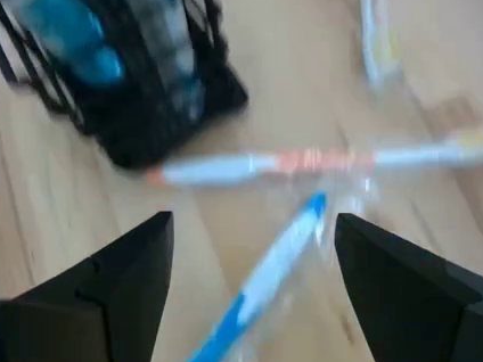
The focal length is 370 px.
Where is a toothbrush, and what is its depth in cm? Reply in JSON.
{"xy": [273, 269], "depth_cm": 17.4}
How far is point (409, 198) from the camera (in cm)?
18.5
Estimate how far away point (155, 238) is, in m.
0.086
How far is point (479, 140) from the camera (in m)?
0.187
